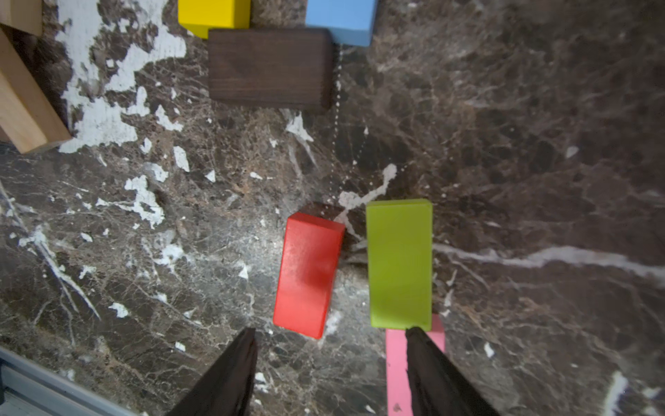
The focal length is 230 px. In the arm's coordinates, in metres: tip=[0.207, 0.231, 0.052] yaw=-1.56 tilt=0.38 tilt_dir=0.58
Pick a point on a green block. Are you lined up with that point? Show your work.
Green block: pixel (399, 263)
Spot straight below the gripper: (347, 290)
Offset right in the picture ≈ 0.027 m
Offset up in the picture ≈ 0.024 m
Picture right, in the arm's axes = (cos(yaw), sin(yaw)) = (cos(-1.56), sin(-1.56)) = (0.011, -1.000)
Picture up, in the arm's axes = (-sin(yaw), cos(yaw)) = (1.000, 0.011)
Move = offset right × picture right + offset up × picture up = 0.027 × (0.011, -1.000) + 0.024 × (1.000, 0.011) = (0.024, -0.027) m
Goal = tip + move = (0.207, 0.231) + (0.024, -0.027) = (0.231, 0.204) m
Distance to move = √(0.024² + (-0.027)²) = 0.036 m
Lined up (within 0.02 m)? 0.036 ≥ 0.02, so no
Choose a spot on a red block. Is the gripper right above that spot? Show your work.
Red block: pixel (307, 274)
Spot straight below the gripper: (347, 290)
Offset right in the picture ≈ -0.019 m
Offset up in the picture ≈ 0.014 m
Picture right, in the arm's axes = (cos(yaw), sin(yaw)) = (cos(-1.56), sin(-1.56)) = (0.011, -1.000)
Picture up, in the arm's axes = (-sin(yaw), cos(yaw)) = (1.000, 0.011)
Move = offset right × picture right + offset up × picture up = -0.019 × (0.011, -1.000) + 0.014 × (1.000, 0.011) = (0.014, 0.019) m
Goal = tip + move = (0.207, 0.231) + (0.014, 0.019) = (0.221, 0.250) m
Distance to move = √(0.014² + 0.019²) = 0.024 m
Lined up (within 0.02 m)? 0.024 ≥ 0.02, so no
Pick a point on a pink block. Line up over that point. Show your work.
Pink block: pixel (396, 371)
Spot straight below the gripper: (347, 290)
Offset right in the picture ≈ 0.030 m
Offset up in the picture ≈ -0.034 m
Picture right, in the arm's axes = (cos(yaw), sin(yaw)) = (cos(-1.56), sin(-1.56)) = (0.011, -1.000)
Picture up, in the arm's axes = (-sin(yaw), cos(yaw)) = (1.000, 0.011)
Move = offset right × picture right + offset up × picture up = 0.030 × (0.011, -1.000) + (-0.034) × (1.000, 0.011) = (-0.034, -0.030) m
Goal = tip + move = (0.207, 0.231) + (-0.034, -0.030) = (0.173, 0.201) m
Distance to move = √((-0.034)² + (-0.030)²) = 0.045 m
Lined up to begin with (within 0.02 m)? 0.045 ≥ 0.02, so no
